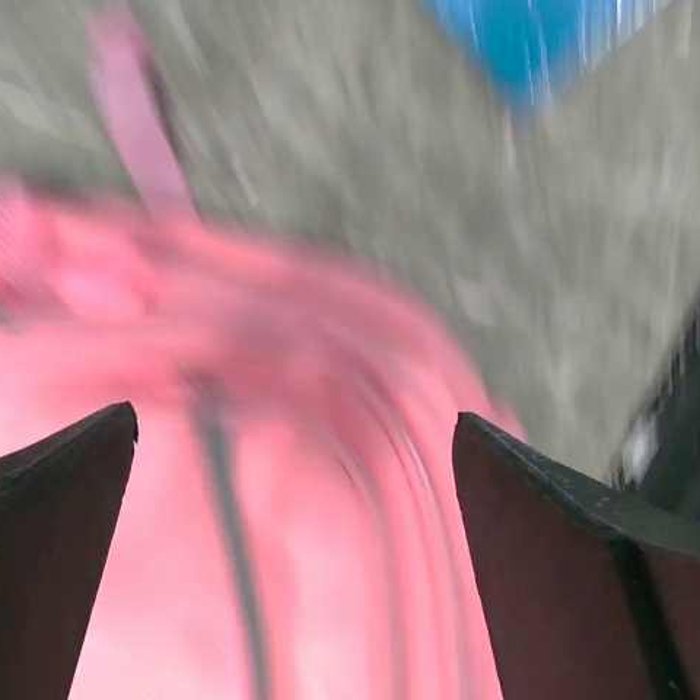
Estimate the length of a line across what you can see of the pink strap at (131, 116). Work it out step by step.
Actual size ≈ 2.9 cm
Endpoints: (106, 124), (158, 109)
Size in the image = √((158 − 106)² + (124 − 109)²) = 54 px
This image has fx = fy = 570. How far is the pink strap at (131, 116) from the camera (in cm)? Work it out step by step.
Distance = focal length × actual size ÷ size in the image = 570 × 2.9 ÷ 54 = 30.6 cm
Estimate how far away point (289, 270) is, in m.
0.311
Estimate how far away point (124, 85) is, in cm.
30.5
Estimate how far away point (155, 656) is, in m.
0.328
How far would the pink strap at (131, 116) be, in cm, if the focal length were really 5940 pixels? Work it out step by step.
Distance = focal length × actual size ÷ size in the image = 5940 × 2.9 ÷ 54 = 319.0 cm
